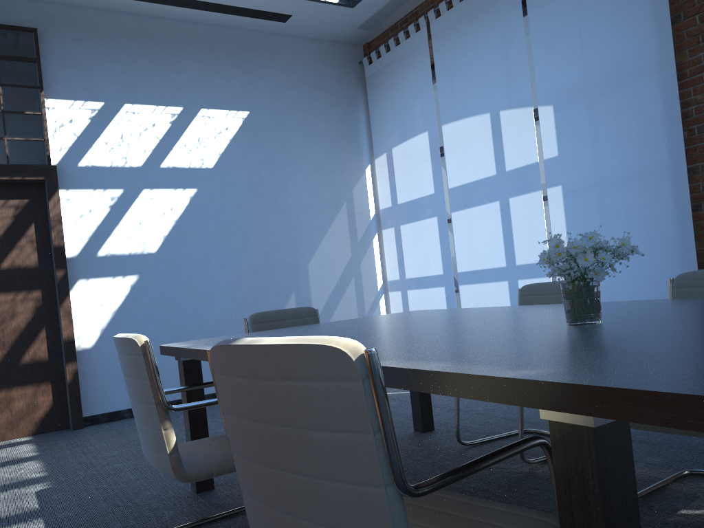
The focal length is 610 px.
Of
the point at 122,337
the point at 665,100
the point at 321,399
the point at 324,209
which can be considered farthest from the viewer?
the point at 324,209

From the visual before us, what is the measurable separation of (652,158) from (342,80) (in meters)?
4.06

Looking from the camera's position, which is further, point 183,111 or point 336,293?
point 336,293

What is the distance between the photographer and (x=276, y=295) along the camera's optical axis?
6.75 m

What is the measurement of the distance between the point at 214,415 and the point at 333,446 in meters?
4.69

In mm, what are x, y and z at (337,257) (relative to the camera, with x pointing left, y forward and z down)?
(166, 7184, -364)

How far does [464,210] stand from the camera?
6.13 metres

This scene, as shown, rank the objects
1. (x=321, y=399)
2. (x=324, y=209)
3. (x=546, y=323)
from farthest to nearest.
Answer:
(x=324, y=209)
(x=546, y=323)
(x=321, y=399)

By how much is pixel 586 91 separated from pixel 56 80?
474 cm

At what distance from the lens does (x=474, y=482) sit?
2975mm

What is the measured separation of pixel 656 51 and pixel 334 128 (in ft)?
12.4

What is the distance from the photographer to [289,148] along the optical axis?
22.8ft

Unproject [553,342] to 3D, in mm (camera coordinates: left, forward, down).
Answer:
(-515, 1560, 139)

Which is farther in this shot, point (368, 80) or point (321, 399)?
point (368, 80)

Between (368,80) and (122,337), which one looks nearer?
(122,337)

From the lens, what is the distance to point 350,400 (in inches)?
41.4

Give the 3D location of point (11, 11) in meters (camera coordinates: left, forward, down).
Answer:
(3.11, 5.56, -2.53)

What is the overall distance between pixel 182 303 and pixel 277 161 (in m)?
1.93

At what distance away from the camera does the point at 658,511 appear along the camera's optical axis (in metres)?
2.41

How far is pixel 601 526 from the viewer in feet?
3.48

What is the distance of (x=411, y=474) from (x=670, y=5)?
3.68m

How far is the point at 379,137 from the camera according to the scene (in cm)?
728

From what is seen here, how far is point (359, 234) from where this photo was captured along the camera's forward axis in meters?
7.35
